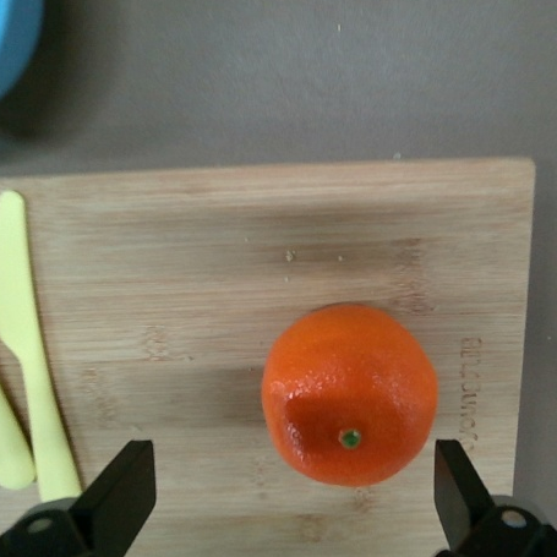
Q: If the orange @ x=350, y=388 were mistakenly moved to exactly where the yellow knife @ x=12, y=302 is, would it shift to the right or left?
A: left
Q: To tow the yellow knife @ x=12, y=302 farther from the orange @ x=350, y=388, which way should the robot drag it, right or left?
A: left
